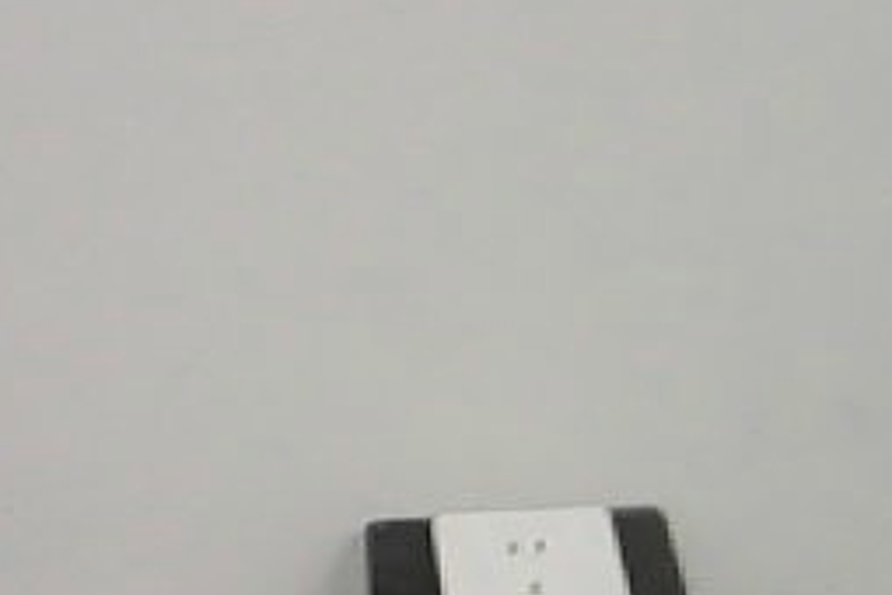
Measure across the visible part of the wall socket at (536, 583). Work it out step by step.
Actual size ≈ 8.7 cm
Edges: (442, 590), (627, 578)
Size in pixels = sqrt((627 - 442)^2 + (590 - 578)^2) = 185 px
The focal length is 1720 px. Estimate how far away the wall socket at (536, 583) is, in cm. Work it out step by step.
Depth = focal length * actual size / size in pixels = 1720 * 8.7 / 185 = 80.9 cm
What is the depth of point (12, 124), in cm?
74.8
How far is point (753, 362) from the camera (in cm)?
83.0
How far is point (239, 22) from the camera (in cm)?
74.8
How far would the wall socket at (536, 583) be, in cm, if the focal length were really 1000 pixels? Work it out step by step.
Depth = focal length * actual size / size in pixels = 1000 * 8.7 / 185 = 47.0 cm
